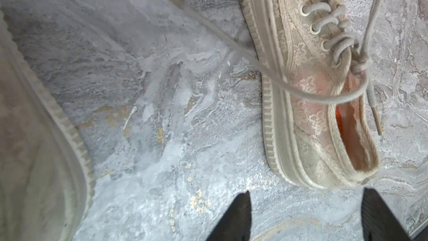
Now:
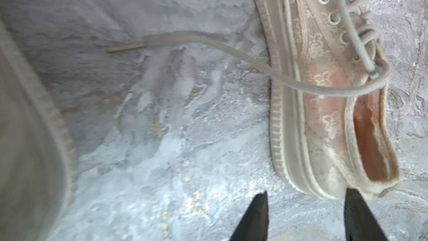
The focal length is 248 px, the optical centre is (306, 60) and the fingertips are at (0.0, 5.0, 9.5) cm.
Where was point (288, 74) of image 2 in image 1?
[277, 79]
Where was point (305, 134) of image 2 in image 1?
[294, 132]
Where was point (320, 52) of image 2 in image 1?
[304, 59]
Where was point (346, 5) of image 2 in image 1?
[325, 16]
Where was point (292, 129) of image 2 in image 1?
[282, 129]
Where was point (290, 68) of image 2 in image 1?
[278, 75]
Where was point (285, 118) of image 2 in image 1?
[275, 119]
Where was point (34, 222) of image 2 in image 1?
[66, 223]
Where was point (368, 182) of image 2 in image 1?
[353, 172]
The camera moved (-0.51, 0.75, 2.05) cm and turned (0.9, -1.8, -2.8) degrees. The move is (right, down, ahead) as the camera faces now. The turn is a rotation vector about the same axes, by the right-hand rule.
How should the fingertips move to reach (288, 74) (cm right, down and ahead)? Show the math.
In image 1: (277, 79)
Lens distortion: small
Without the rotation = (277, 79) rotated by (-0.9, 1.8, 2.8) degrees = (284, 82)
Parallax in y = 82 - 74 = 8 px, too small to triangulate
Estimated depth ≈ 17.7 cm
Right of the camera = (x - centre x) · depth / focal length = (288 - 306) · 17.7 / 248 = -1.3 cm
Down from the camera = (y - centre y) · depth / focal length = (74 - 60) · 17.7 / 248 = 1.0 cm
From the fingertips = (right, down, depth) - fingertips = (-1.3, 1.0, 17.7) - (0.0, 5.0, 9.5) = (-1.3, -4.0, 8.2) cm
If I closed now, would that point be between the fingertips? no
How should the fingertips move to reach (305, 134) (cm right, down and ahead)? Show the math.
In image 1: (294, 132)
Lens distortion: small
Without the rotation = (294, 132) rotated by (-0.9, 1.8, 2.8) degrees = (298, 136)
Parallax in x = 298 - 305 = -7 px, too small to triangulate
Estimated depth ≈ 17.1 cm
Right of the camera ≈ -0.1 cm
Down from the camera ≈ 4.8 cm
From the fingertips = (right, down, depth) - fingertips = (-0.1, 4.8, 17.1) - (0.0, 5.0, 9.5) = (-0.1, -0.2, 7.6) cm
If I closed now, would that point be between the fingertips? no
